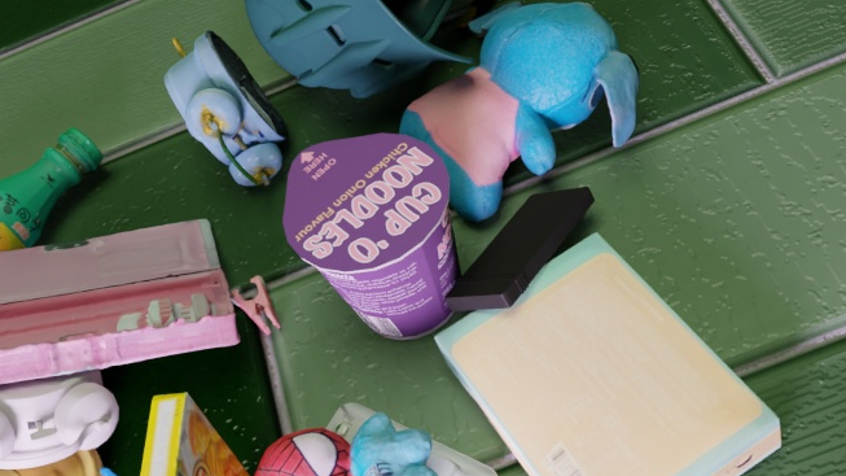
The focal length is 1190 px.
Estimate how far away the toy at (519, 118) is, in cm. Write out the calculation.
Opposite edges: (401, 134), (605, 19)
Real size across the line of sight ≈ 19.0 cm
Size in pixels = √((605 - 401)² + (134 - 19)²) = 234 px
Depth = focal length · real size / size in pixels = 1190 · 19.0 / 234 = 96.6 cm
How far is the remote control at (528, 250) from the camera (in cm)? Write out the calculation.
Opposite edges: (578, 187), (468, 312)
Real size across the line of sight ≈ 12.2 cm
Size in pixels = √((578 - 468)² + (312 - 187)²) = 167 px
Depth = focal length · real size / size in pixels = 1190 · 12.2 / 167 = 86.9 cm
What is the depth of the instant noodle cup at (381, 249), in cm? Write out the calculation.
Opposite edges: (385, 133), (385, 338)
Real size across the line of sight ≈ 15.1 cm
Size in pixels = 338 - 133 = 205 px
Depth = focal length · real size / size in pixels = 1190 · 15.1 / 205 = 87.7 cm
